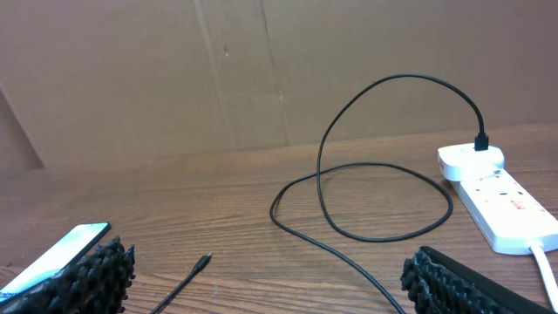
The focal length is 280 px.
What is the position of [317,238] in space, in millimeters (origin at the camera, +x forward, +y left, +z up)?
(367, -54, -107)

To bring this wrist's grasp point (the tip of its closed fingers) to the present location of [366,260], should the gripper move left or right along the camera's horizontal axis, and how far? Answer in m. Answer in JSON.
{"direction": "right", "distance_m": 0.102}

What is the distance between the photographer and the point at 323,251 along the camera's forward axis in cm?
34.4

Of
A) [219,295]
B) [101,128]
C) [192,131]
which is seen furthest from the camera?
[101,128]

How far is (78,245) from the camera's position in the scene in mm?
446

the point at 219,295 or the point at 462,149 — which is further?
the point at 462,149

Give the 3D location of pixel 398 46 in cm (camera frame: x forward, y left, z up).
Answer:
(52.2, -22.7, 20.2)

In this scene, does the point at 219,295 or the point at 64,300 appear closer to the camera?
the point at 64,300

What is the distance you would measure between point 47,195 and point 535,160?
0.991 metres

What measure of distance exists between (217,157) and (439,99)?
0.492 m

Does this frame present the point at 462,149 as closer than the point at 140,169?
Yes

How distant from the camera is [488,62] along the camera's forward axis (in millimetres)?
499

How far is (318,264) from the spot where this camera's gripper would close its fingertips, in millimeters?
255

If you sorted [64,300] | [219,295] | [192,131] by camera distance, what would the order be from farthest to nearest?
1. [192,131]
2. [219,295]
3. [64,300]

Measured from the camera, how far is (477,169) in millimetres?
361

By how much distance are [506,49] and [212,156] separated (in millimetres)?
623

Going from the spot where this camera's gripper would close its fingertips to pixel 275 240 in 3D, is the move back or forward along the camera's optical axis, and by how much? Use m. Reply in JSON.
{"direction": "forward", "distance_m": 0.284}

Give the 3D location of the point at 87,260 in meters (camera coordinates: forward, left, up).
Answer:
(0.077, 0.052, -0.029)

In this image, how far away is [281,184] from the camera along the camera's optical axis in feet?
1.659

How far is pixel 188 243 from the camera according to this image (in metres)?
0.408

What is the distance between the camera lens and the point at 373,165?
1.640 ft

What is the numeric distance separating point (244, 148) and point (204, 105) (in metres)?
0.139

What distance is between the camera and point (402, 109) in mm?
568

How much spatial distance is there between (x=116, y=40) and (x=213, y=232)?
528 millimetres

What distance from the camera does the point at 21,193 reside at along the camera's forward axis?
74.7 cm

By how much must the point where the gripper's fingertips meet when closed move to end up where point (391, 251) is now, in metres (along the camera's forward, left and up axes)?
(0.227, -0.131, -0.075)

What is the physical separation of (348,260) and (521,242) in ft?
0.563
